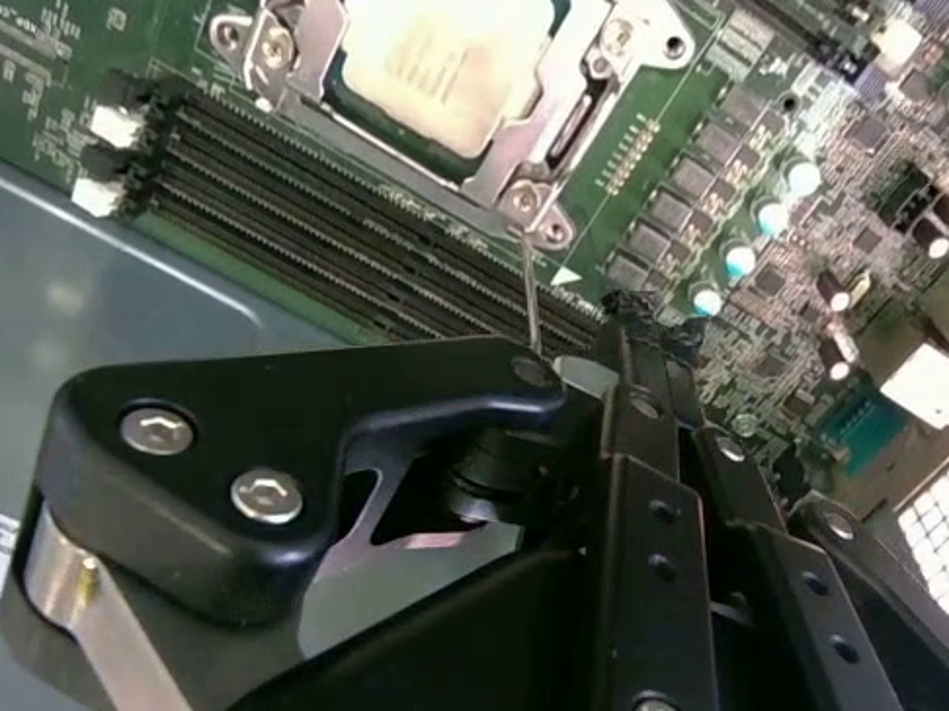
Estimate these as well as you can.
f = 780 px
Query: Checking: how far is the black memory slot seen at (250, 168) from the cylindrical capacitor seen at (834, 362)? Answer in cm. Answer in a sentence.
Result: The real-world distance between the black memory slot seen at (250, 168) and the cylindrical capacitor seen at (834, 362) is approximately 16.7 cm.
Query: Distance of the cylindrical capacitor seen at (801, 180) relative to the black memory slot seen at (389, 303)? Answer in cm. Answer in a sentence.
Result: The distance from the black memory slot seen at (389, 303) to the cylindrical capacitor seen at (801, 180) is 11.8 cm.
